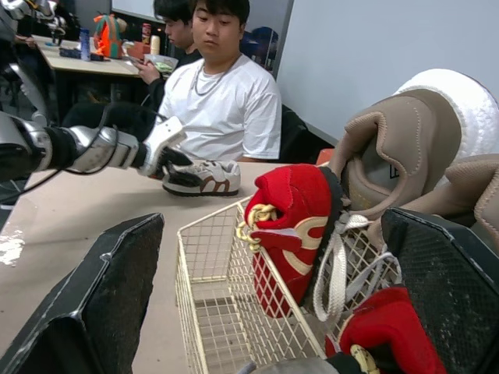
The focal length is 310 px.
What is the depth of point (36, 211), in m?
0.465
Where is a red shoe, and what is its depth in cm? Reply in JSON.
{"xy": [304, 194], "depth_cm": 23.3}
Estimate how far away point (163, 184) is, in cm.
56.7
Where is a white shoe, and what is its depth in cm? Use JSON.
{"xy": [221, 177], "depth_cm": 58.6}
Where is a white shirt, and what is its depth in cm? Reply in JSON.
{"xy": [232, 122], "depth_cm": 96.8}
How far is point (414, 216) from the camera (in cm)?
8.6
